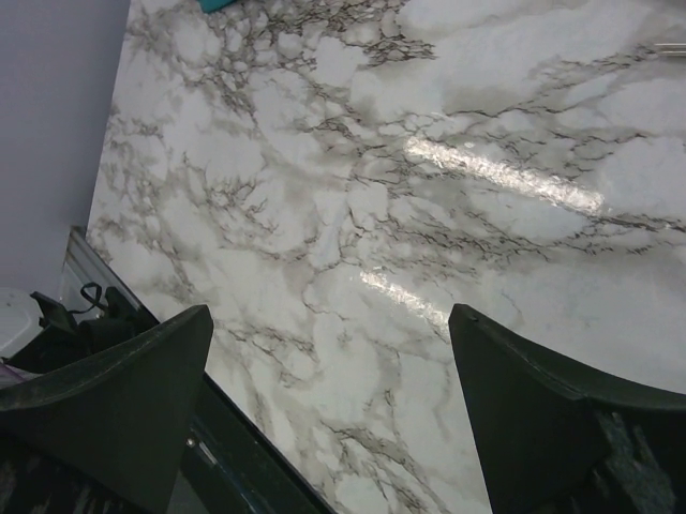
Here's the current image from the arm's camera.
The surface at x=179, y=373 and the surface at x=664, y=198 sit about 253 mm from each other.
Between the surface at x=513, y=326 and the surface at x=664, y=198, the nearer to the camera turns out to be the surface at x=664, y=198.
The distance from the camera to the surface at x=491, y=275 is 283 mm.
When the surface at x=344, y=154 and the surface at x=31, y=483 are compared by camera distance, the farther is the surface at x=344, y=154.
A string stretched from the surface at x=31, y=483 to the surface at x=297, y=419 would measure 347 mm.
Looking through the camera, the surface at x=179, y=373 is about 122 mm away.
